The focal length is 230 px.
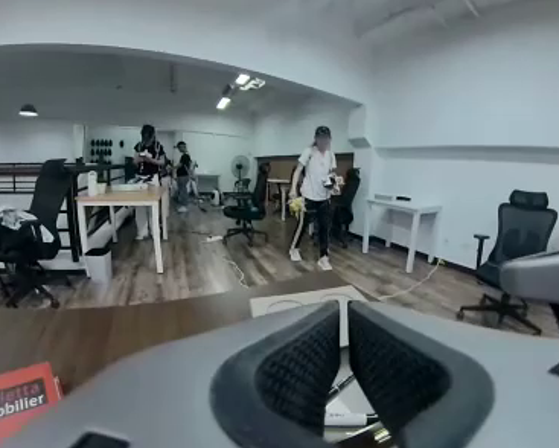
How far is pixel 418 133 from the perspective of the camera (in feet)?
7.409

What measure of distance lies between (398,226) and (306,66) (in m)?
2.430

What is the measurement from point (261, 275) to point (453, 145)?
8.024ft

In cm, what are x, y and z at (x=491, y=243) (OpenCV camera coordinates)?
(215.8, 27.9, 176.3)

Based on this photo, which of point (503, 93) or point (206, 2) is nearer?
point (503, 93)

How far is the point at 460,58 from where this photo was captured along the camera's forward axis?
1.573m

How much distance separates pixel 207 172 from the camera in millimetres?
5803

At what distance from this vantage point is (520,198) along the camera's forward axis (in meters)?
1.238

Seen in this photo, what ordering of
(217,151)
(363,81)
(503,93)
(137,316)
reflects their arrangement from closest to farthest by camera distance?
(137,316) < (503,93) < (363,81) < (217,151)

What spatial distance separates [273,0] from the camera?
1.954m

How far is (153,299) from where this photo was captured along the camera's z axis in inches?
69.55

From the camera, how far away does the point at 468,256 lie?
2013 millimetres

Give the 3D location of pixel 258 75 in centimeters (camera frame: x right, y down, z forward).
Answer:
(-30.3, -162.2, 227.0)

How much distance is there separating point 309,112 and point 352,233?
8.902 ft

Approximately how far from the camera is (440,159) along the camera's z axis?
2.153 metres

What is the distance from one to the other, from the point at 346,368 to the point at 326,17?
347.6 centimetres

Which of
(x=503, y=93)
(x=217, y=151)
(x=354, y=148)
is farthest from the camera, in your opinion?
(x=217, y=151)

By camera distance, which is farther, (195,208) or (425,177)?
(195,208)

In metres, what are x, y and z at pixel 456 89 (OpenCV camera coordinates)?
(1.850, -1.445, 1.721)

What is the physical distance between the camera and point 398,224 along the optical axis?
113.80 inches

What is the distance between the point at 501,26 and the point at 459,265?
272.3cm

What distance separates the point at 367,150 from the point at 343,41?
5.179ft
